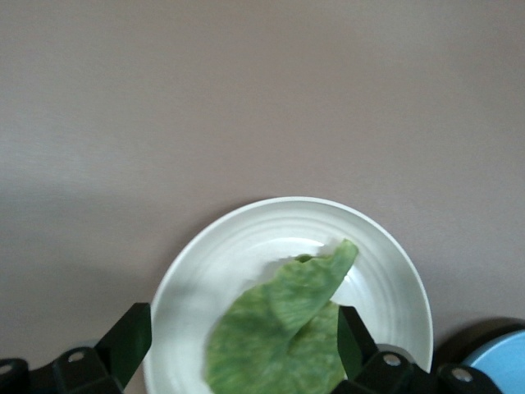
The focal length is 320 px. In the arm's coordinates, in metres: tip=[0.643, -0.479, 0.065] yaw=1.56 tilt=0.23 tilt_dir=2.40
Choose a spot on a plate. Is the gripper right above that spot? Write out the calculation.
Plate: at (214, 263)
Where the gripper would land: (237, 295)
Offset right in the picture ≈ -0.016 m
Offset up in the picture ≈ 0.024 m
Picture right, in the arm's axes = (cos(yaw), sin(yaw)) = (cos(1.56), sin(1.56)) = (0.011, 1.000)
Picture up, in the arm's axes = (-sin(yaw), cos(yaw)) = (-1.000, 0.011)
Move = offset right · picture right + offset up · picture up = -0.016 · (0.011, 1.000) + 0.024 · (-1.000, 0.011) = (-0.024, -0.016) m
Target = tip + move = (0.643, -0.479) + (-0.024, -0.016) = (0.619, -0.495) m
Distance to move = √((-0.024)² + (-0.016)²) = 0.029 m
Lined up (within 0.02 m)? 0.029 ≥ 0.02, so no
